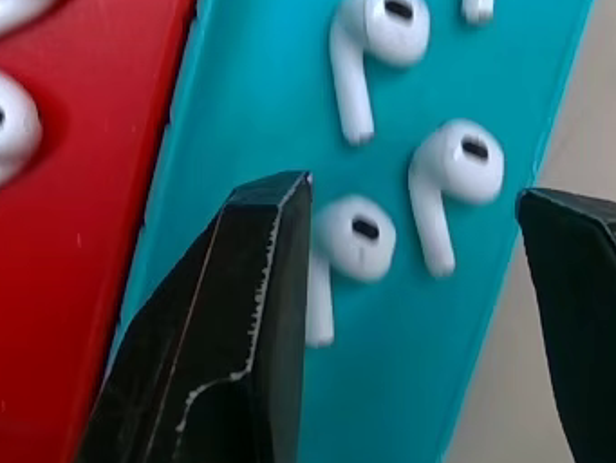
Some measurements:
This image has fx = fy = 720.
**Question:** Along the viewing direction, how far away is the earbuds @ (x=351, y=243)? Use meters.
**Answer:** 0.135

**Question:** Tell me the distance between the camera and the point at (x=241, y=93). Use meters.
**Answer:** 0.129

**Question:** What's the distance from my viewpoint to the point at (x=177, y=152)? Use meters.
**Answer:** 0.129

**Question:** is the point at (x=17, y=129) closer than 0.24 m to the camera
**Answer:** yep

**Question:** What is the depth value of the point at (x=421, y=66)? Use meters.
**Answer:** 0.133

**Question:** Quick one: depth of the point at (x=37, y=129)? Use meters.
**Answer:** 0.126

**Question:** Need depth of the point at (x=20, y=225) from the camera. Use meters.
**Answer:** 0.133

